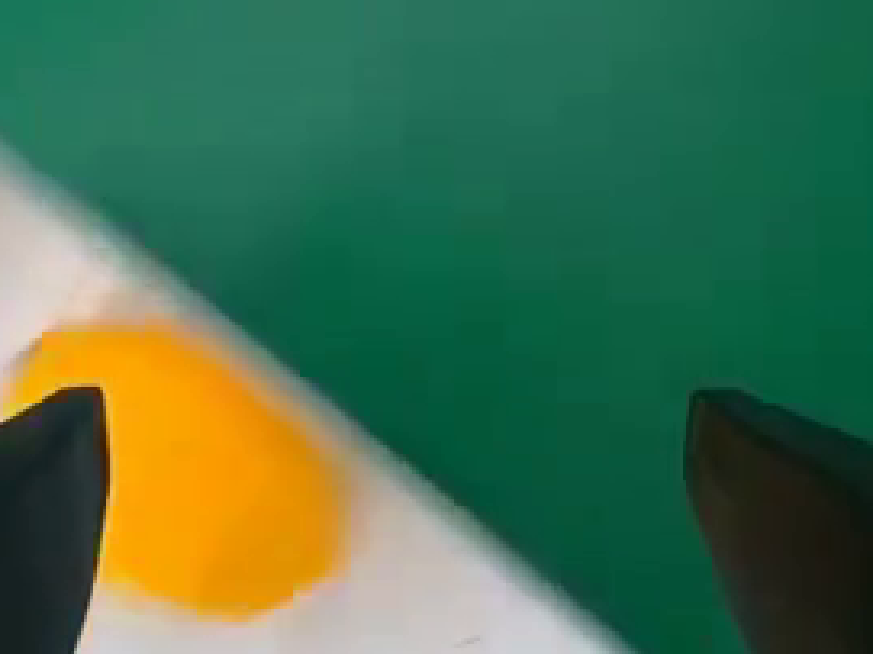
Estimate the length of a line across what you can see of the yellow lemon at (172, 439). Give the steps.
True span ≈ 5.8 cm
Endpoints: (103, 324), (273, 609)
Span in pixels = √((273 − 103)² + (609 − 324)²) = 332 px
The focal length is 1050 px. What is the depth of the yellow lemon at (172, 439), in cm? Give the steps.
Distance = focal length × true span ÷ span in pixels = 1050 × 5.8 ÷ 332 = 18.3 cm
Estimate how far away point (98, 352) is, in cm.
17.7
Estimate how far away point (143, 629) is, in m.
0.229
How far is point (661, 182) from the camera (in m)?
0.227
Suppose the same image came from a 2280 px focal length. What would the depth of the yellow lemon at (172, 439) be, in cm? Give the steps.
Distance = focal length × true span ÷ span in pixels = 2280 × 5.8 ÷ 332 = 39.8 cm
